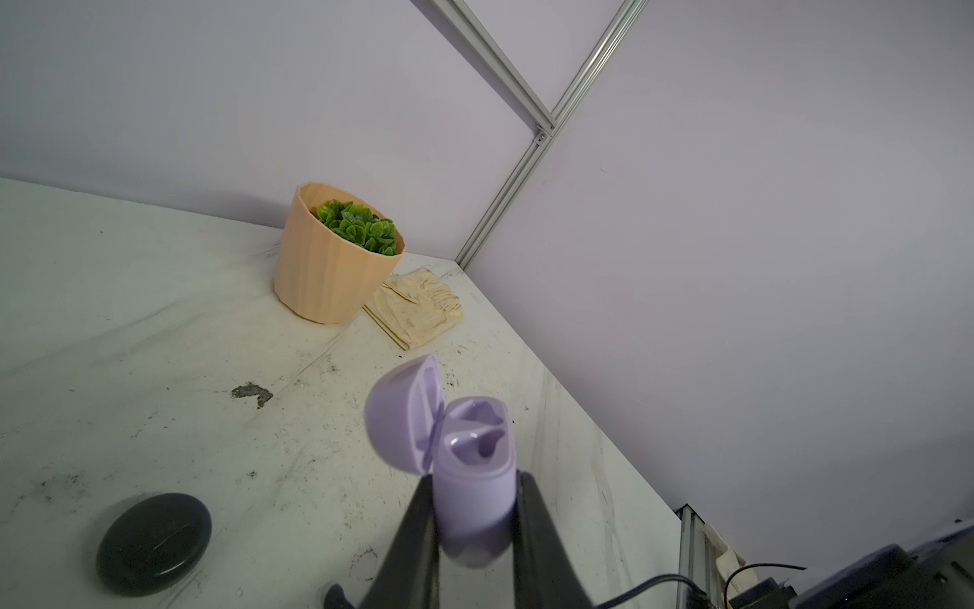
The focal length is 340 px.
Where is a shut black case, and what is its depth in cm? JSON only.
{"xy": [153, 543], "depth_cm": 19.3}
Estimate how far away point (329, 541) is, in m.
0.265
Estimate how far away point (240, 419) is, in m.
0.291
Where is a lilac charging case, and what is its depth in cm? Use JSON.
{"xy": [474, 496], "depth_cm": 7.5}
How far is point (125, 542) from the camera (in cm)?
18.7
